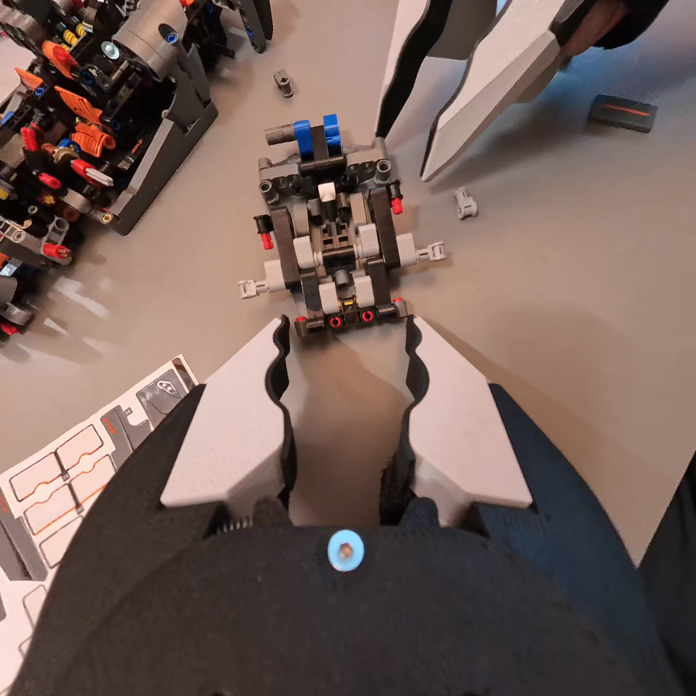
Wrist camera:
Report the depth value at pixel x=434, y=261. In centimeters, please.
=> 15.9 centimeters
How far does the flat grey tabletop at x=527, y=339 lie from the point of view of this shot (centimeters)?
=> 14.7 centimeters
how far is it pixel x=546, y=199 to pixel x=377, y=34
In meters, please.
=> 0.159 meters
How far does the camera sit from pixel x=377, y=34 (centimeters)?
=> 19.4 centimeters
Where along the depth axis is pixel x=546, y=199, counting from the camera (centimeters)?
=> 16.1 centimeters
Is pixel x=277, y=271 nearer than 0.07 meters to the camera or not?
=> No
